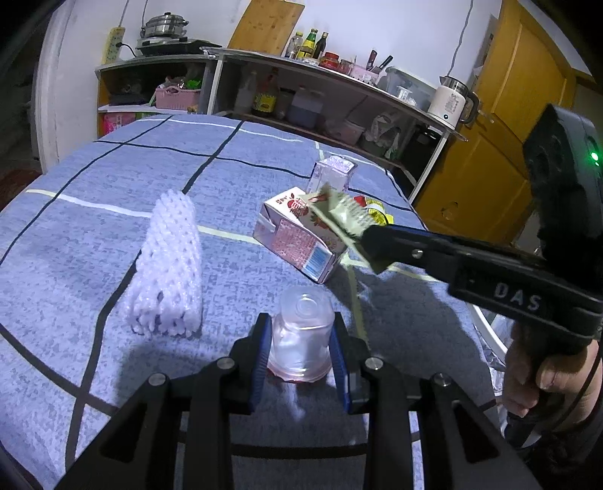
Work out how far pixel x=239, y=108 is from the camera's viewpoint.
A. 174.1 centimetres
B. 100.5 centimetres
B.
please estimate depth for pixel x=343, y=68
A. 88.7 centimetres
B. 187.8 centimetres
A.
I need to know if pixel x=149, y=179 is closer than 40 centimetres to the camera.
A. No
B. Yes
B.
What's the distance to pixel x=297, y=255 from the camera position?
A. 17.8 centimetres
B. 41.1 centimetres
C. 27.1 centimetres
A.
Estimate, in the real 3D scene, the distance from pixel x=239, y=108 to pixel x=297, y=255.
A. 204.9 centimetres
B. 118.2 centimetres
B.
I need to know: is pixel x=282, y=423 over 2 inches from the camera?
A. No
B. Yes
B.
